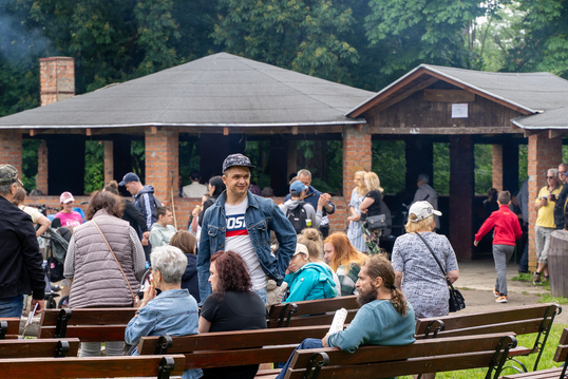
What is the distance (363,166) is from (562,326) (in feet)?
24.5

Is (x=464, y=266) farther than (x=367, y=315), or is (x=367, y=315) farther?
(x=464, y=266)

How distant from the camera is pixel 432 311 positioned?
7484 mm

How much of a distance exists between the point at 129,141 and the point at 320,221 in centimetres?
1255

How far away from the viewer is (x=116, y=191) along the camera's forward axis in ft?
39.2

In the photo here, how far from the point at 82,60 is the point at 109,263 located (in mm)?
23715

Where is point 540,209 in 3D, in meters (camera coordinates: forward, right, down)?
(15.05, 3.95, 0.31)

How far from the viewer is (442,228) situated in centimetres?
2127

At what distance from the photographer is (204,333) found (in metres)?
6.12

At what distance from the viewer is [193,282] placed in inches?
325

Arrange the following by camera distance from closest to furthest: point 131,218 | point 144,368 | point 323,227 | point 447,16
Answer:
point 144,368 → point 131,218 → point 323,227 → point 447,16

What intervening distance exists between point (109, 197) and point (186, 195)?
1075 cm

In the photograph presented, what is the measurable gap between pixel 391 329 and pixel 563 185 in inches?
386

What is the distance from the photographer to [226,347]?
587cm

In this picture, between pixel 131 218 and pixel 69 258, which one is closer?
pixel 69 258

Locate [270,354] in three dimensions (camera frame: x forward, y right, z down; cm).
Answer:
(603, -8, 102)

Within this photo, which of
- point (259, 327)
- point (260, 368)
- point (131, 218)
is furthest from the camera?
point (131, 218)

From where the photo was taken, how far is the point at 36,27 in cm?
3156

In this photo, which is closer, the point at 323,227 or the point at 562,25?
the point at 323,227

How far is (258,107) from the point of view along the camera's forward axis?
60.7ft

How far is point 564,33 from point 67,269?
23.7 metres

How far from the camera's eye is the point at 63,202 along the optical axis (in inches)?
456

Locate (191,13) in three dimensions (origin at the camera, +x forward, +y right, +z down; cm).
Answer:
(2975, -284, -541)
